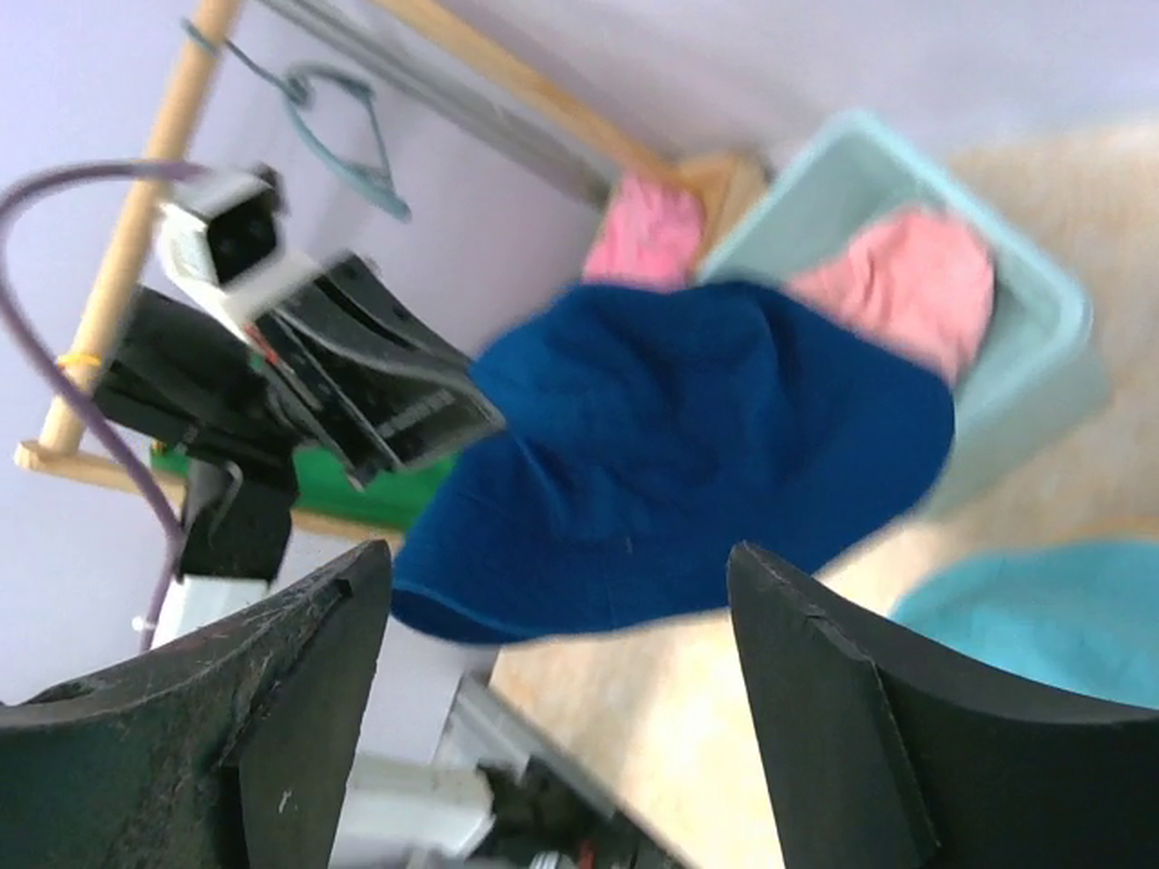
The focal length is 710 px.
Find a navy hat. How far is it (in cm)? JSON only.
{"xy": [689, 453], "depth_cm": 29.8}
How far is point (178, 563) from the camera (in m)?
0.408
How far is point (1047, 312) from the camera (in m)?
0.515
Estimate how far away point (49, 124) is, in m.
0.679
